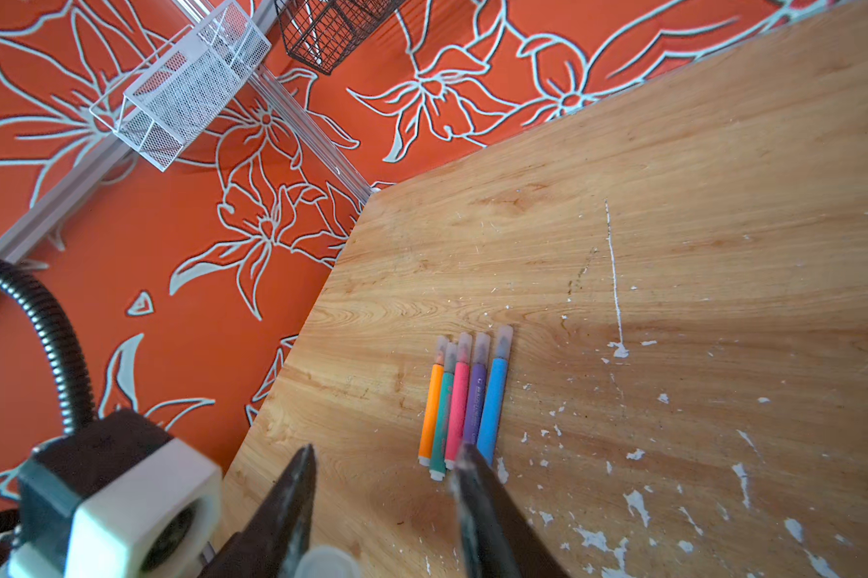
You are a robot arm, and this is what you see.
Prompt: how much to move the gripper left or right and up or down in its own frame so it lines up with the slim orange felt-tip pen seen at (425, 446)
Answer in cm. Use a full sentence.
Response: To line the gripper up with the slim orange felt-tip pen seen at (425, 446) in its own frame, it should move 4.2 cm right and 21.1 cm down.

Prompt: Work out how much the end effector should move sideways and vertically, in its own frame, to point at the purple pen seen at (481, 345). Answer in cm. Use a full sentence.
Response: The in-plane displacement from the gripper axis to the purple pen seen at (481, 345) amounts to 10.7 cm right and 14.2 cm down.

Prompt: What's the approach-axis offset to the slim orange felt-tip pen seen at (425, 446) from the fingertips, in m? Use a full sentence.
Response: The fingertips would come level with the slim orange felt-tip pen seen at (425, 446) after a forward move of 0.164 m.

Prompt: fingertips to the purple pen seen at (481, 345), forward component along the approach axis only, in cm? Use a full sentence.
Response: Along the tool axis, the purple pen seen at (481, 345) sits beyond the tool tip by 22.8 cm.

